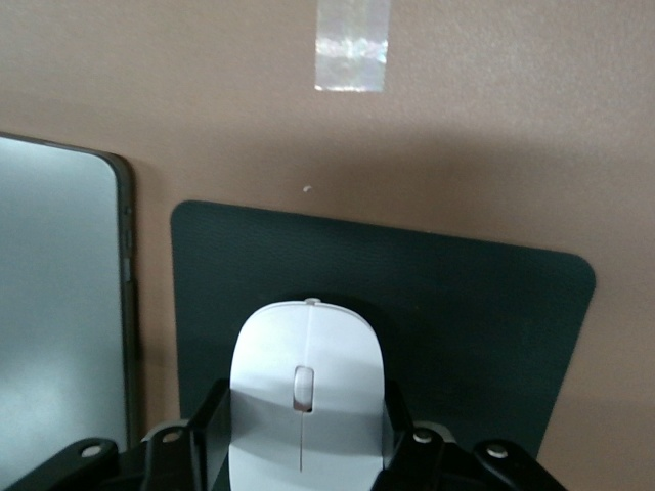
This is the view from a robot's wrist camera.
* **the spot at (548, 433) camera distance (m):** 0.159
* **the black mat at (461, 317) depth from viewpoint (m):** 0.151
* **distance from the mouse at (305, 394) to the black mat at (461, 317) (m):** 0.065
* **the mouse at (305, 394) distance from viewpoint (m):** 0.145
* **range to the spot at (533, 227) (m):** 0.137
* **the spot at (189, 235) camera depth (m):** 0.164
